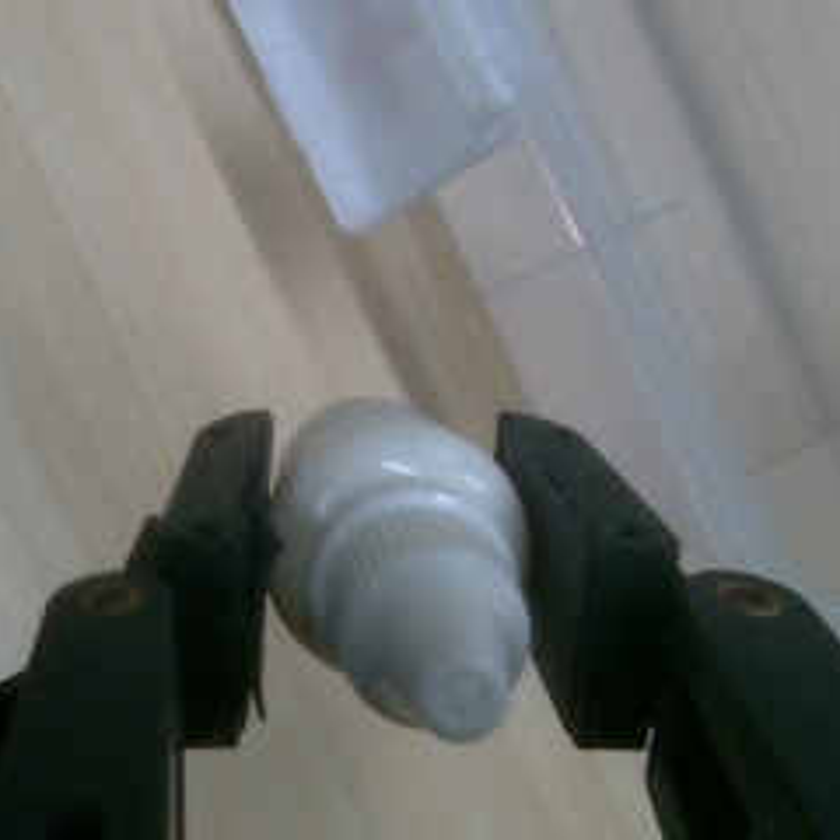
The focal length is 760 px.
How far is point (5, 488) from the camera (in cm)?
23.4
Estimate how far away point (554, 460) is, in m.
0.090
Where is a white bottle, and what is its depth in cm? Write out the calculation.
Pixel: (397, 509)
Edge pixels: (269, 513), (525, 609)
Apparent span = sqrt((525 - 269)^2 + (609 - 513)^2) = 273 px
Actual span ≈ 3.1 cm
Distance from the camera = focal length * actual span / apparent span = 760 * 3.1 / 273 = 8.6 cm
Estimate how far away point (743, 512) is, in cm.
25.1
